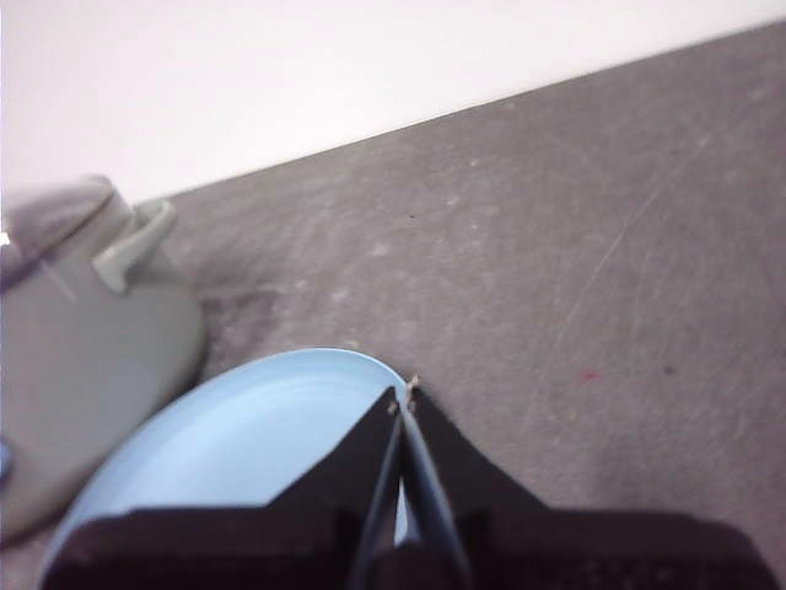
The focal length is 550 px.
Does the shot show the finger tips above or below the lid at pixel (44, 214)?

The finger tips appear below the lid at pixel (44, 214) in the shot.

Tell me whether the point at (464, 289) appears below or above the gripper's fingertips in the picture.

In the picture, the point at (464, 289) is above the gripper's fingertips.

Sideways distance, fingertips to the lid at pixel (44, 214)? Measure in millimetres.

About 277 millimetres to the left, I think.

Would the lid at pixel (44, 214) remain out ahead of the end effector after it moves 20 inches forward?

No

